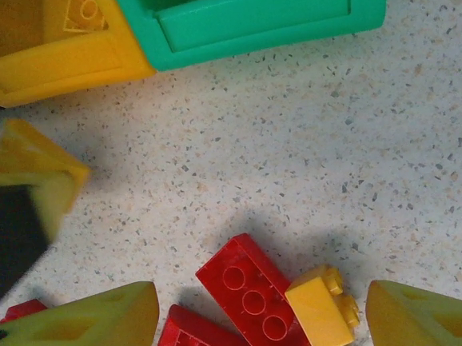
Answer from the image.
Question: If the yellow lego at pixel (325, 312) were exchanged with the red lego at pixel (244, 281), would the yellow lego at pixel (325, 312) have to travel leftward in the camera's view?
Answer: yes

Question: To protect a centred gripper from the yellow lego at pixel (325, 312), on which side should a bumper pad go, right or left?
Answer: right

